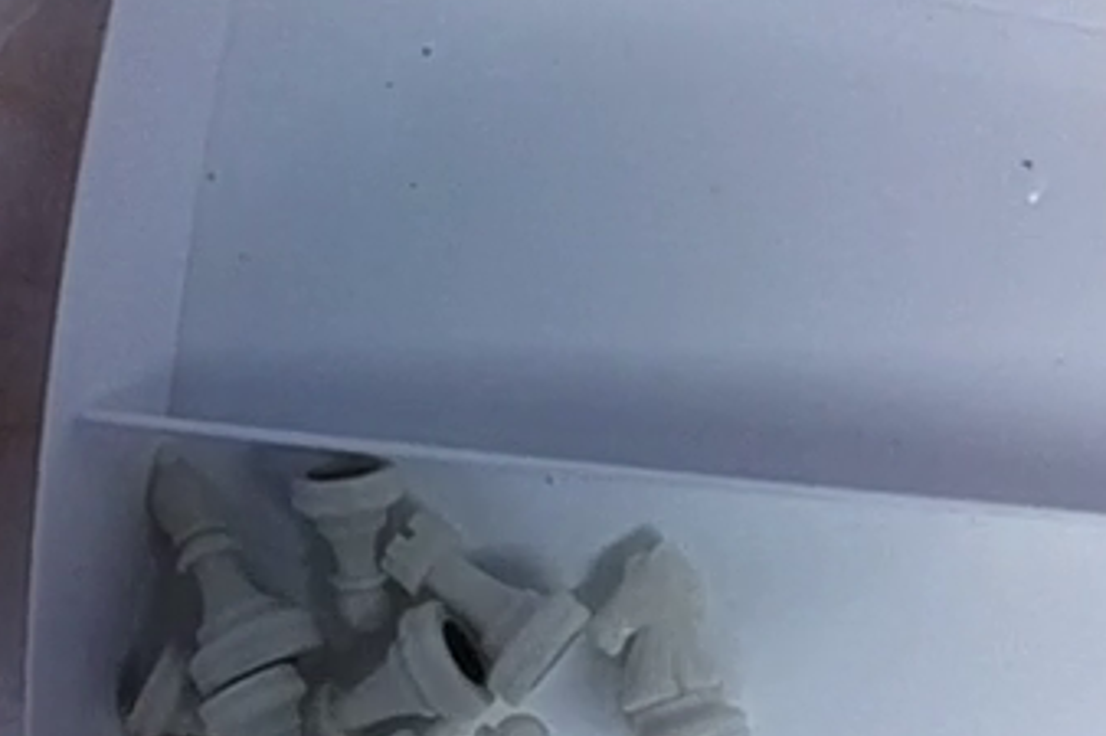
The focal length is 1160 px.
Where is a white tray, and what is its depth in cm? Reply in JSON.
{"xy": [1002, 273], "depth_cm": 17.0}
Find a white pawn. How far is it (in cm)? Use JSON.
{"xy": [528, 629], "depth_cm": 15.6}
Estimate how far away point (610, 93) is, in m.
0.170
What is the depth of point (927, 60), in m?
0.171
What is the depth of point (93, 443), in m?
0.144
